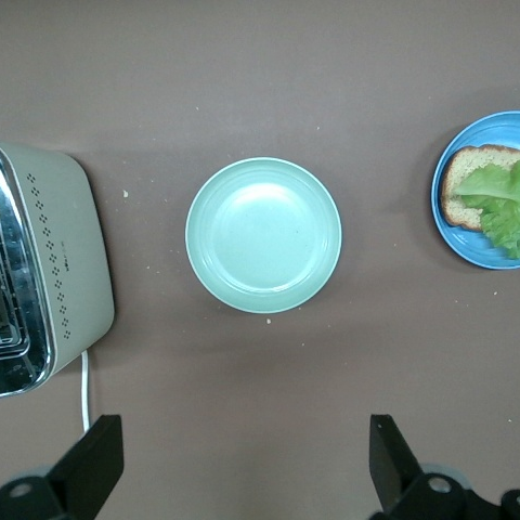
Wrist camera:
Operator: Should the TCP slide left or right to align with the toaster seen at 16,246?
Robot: Left
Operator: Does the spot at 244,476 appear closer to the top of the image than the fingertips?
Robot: No
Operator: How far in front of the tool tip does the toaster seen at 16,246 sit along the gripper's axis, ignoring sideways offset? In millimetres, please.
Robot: About 217 millimetres
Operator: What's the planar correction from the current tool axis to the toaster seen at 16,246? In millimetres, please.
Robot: Left by 222 millimetres, then up by 60 millimetres
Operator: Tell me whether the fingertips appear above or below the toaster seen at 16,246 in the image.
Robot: Below
